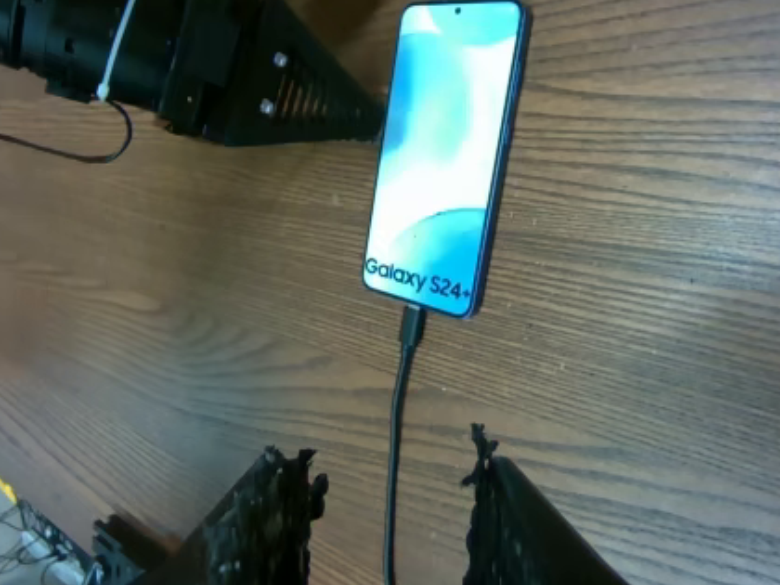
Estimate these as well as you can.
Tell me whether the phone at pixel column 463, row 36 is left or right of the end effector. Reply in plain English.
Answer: From what I can see, right.
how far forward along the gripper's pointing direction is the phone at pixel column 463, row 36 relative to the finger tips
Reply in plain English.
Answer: About 251 mm, forward only.
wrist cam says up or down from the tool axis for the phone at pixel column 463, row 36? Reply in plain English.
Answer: Up from the camera's view.
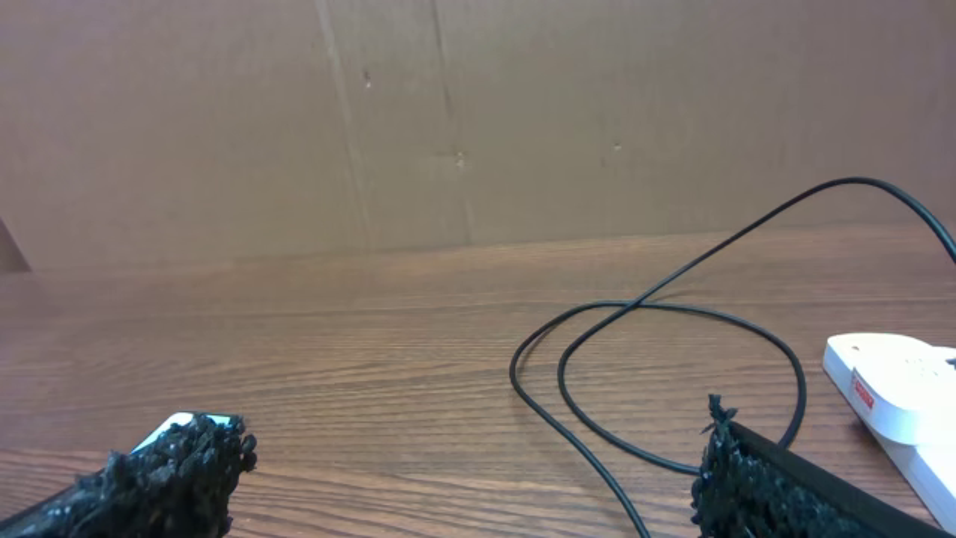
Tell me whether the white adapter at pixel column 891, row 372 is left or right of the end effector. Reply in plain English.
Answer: From what I can see, right.
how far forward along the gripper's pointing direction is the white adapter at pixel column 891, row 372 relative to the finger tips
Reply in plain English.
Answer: About 145 mm, forward only.
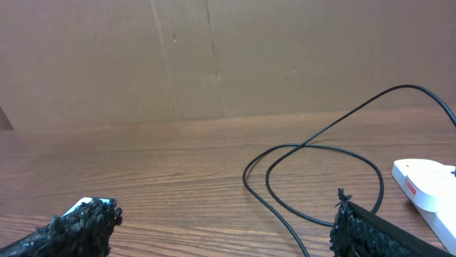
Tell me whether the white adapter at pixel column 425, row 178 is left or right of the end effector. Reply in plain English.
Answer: From what I can see, right.
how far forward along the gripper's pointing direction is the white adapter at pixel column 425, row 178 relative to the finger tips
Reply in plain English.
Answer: About 144 mm, forward only.
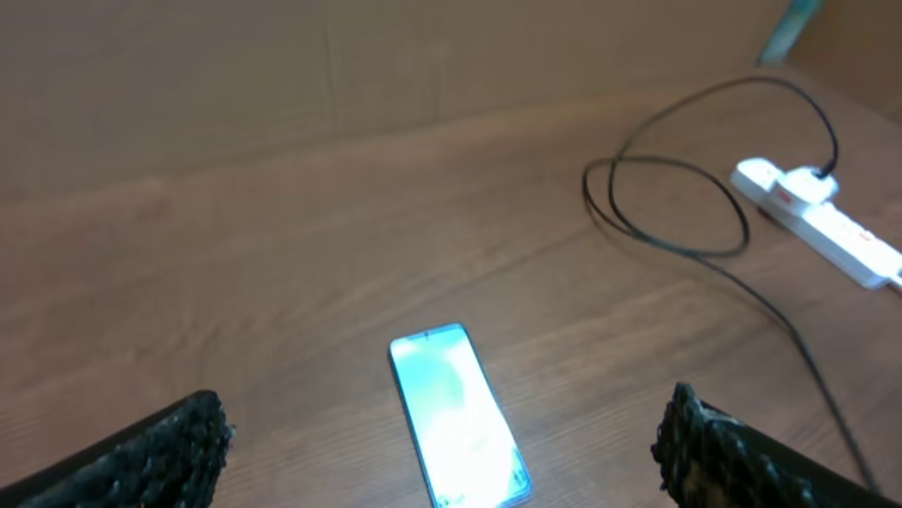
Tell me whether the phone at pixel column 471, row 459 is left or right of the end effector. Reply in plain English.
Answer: From what I can see, right.
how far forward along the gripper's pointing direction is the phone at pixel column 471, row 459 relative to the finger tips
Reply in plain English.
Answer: About 181 mm, forward only.
